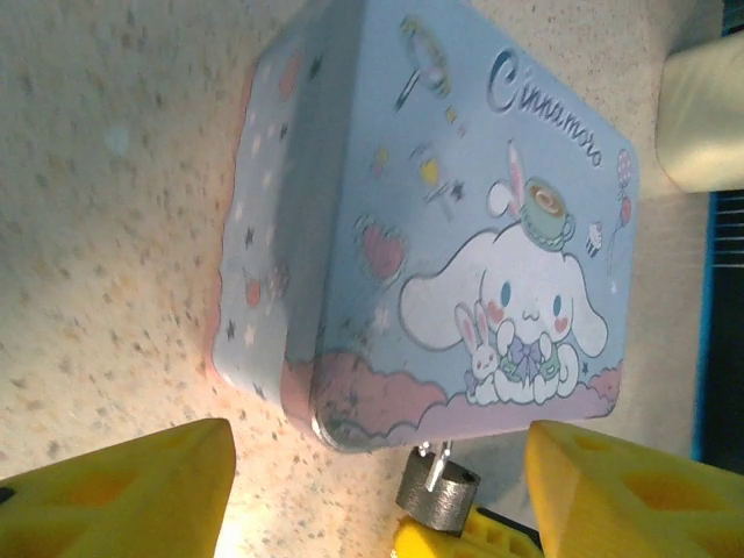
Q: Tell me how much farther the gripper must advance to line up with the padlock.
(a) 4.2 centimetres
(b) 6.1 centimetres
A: b
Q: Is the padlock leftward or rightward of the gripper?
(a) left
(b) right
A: b
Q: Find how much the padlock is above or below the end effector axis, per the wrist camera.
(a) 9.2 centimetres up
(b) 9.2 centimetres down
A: b
